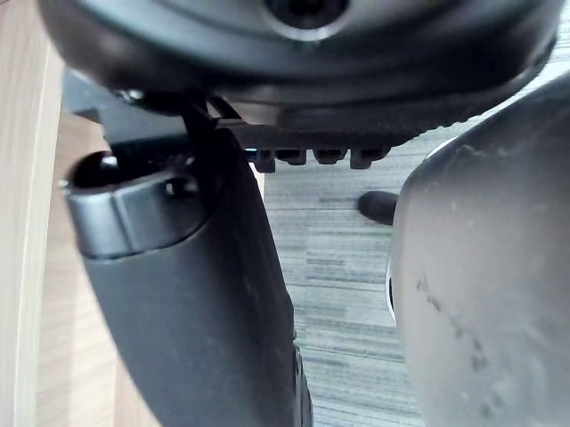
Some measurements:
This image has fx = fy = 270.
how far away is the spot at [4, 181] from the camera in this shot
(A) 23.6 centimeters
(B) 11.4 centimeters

A

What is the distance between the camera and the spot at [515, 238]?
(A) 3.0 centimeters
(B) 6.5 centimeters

B

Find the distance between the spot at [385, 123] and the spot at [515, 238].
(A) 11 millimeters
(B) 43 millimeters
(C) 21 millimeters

B

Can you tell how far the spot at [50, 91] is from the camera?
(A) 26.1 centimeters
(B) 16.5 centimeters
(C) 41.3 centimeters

A

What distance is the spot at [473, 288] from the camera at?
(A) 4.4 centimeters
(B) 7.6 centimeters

B

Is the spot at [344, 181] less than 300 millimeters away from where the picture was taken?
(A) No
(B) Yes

A

